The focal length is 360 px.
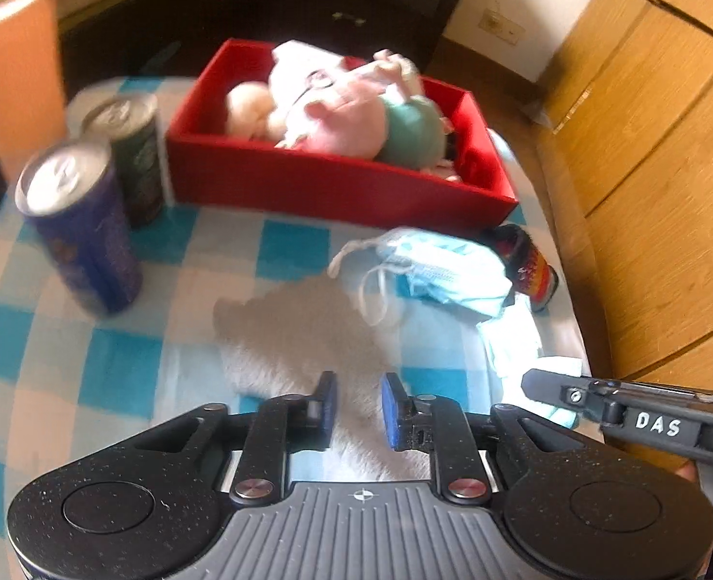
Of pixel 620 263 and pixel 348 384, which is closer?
pixel 348 384

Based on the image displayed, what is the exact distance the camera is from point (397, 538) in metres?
0.049

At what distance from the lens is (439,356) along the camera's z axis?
27.1 centimetres

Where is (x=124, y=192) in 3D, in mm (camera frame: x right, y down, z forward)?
(-160, -68, 207)

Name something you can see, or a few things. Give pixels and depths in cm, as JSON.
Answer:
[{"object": "red box", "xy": [316, 184], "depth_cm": 26.5}, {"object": "dark green can", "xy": [132, 155], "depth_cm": 18.8}, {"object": "blue can", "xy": [83, 228], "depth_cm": 13.8}, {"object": "wooden cabinet", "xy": [654, 165], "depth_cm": 51.0}, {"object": "grey-white fluffy cloth", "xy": [306, 339], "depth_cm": 24.7}]

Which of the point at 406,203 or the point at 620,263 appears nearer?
the point at 406,203

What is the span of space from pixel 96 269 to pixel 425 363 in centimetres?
23.1

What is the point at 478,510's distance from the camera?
0.173ft

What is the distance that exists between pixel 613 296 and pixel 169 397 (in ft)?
2.379

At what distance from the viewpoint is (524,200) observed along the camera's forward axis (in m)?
0.402

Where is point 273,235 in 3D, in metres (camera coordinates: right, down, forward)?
(-0.066, -0.043, 0.281)

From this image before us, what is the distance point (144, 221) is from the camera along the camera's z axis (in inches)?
9.57

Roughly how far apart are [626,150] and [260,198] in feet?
2.627

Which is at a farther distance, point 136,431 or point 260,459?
point 136,431

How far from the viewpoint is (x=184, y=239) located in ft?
0.837

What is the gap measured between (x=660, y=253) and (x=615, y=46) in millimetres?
697

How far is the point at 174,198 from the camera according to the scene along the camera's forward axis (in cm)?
26.5

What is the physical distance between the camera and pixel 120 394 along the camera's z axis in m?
0.188
